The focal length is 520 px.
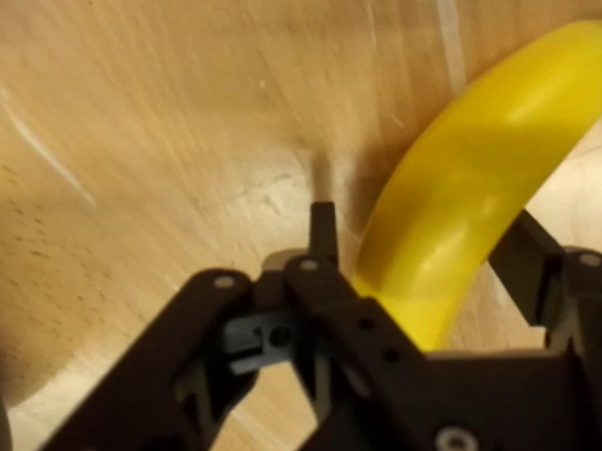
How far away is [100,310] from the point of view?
0.691 ft

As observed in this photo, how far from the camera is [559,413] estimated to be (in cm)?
7.7

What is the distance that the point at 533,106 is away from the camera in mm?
123

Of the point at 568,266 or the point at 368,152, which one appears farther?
the point at 368,152

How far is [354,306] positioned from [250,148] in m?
0.083

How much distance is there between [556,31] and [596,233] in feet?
0.277

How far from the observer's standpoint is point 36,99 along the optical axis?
15.7 cm

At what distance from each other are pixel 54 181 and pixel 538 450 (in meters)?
0.161

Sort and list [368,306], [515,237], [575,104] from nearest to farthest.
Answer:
[368,306] → [575,104] → [515,237]

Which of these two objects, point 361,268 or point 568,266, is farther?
point 361,268

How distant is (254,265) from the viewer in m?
0.194

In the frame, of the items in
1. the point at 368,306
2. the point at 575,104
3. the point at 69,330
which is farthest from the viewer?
the point at 69,330

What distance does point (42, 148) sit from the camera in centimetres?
16.7

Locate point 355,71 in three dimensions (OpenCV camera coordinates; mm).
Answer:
(16, -44, 147)

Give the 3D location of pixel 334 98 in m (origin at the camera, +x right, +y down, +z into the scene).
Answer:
(0.010, -0.038, 0.152)

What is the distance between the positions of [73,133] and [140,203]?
0.098 ft

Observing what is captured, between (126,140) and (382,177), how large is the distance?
81mm

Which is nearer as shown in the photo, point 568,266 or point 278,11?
point 568,266

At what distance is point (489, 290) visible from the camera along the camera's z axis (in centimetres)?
20.0

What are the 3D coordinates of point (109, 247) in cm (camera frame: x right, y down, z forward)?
(-6.8, 0.8, 19.0)

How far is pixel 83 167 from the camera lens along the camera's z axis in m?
0.171

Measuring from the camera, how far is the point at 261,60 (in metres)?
0.147
